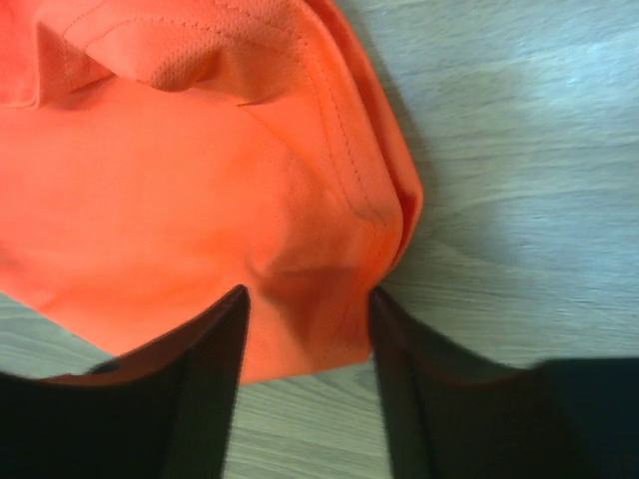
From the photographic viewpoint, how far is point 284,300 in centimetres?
16.1

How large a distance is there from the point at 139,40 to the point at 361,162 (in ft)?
0.27

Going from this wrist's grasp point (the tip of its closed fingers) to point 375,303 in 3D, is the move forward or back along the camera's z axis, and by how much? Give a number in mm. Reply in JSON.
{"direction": "back", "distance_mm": 24}

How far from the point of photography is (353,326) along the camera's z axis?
0.16 m

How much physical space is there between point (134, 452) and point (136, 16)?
125 mm

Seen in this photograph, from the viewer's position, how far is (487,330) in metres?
0.15

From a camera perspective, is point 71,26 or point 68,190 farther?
point 68,190

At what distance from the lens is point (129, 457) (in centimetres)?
6.1

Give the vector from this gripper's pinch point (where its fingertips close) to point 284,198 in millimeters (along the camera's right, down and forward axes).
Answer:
(-8, -36, 1)

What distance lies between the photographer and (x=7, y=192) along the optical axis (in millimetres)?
207

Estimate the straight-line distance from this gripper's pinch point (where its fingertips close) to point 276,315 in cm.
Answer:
2.3

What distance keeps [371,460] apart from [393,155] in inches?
5.65

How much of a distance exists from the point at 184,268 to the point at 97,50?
3.65 inches

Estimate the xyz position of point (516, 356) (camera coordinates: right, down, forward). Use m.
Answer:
(0.073, 0.043, 0.146)

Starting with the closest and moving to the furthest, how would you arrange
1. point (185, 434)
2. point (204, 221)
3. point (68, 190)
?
point (185, 434)
point (204, 221)
point (68, 190)

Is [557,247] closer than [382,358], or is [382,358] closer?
[382,358]

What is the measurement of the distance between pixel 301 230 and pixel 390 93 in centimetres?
5.8

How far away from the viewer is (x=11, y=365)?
27.1 cm

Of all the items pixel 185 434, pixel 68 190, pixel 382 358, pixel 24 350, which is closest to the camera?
pixel 185 434

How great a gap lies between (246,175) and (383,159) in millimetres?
56

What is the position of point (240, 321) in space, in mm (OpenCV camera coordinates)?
(-27, 26, 126)

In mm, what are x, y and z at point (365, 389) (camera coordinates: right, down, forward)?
(19, 66, 174)

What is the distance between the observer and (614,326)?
0.430ft

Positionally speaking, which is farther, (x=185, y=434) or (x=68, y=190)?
(x=68, y=190)

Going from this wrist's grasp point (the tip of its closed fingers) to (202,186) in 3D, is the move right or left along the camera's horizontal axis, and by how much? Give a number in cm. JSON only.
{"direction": "left", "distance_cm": 4.4}

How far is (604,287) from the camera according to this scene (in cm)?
12.9

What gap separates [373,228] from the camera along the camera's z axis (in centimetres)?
14.1
